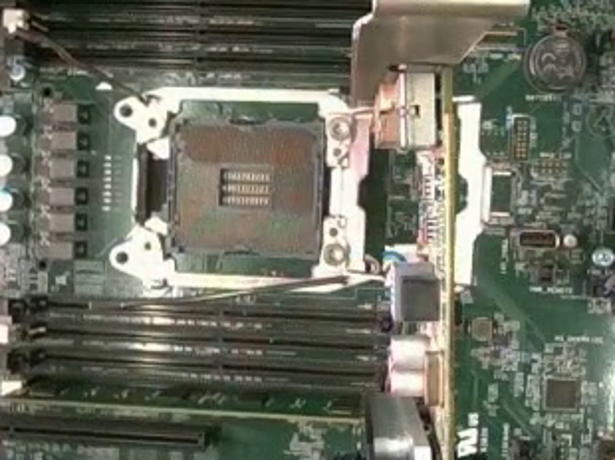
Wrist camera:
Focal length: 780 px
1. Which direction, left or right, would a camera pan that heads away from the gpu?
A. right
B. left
B
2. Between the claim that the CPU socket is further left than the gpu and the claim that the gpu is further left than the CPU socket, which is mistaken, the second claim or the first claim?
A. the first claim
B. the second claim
B
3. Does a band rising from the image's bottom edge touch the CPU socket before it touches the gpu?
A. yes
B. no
B
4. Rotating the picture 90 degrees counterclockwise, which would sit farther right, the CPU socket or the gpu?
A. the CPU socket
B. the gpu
B
